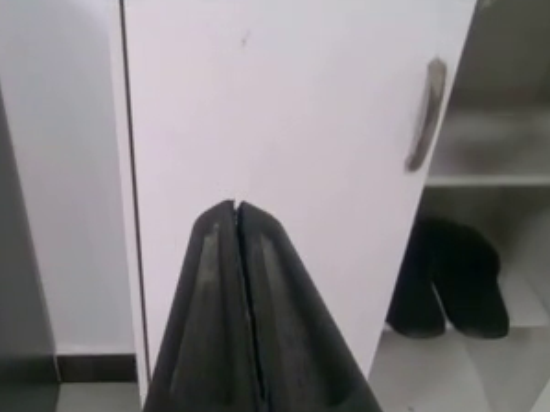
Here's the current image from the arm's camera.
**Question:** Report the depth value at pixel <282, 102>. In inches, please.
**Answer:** 17.6 inches

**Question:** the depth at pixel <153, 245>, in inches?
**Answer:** 19.8 inches

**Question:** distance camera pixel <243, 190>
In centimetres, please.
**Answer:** 48.6 centimetres

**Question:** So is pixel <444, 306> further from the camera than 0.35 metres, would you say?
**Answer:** yes

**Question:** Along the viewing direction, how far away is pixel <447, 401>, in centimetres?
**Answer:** 87.7 centimetres

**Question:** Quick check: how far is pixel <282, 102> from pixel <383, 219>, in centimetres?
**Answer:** 14.6 centimetres

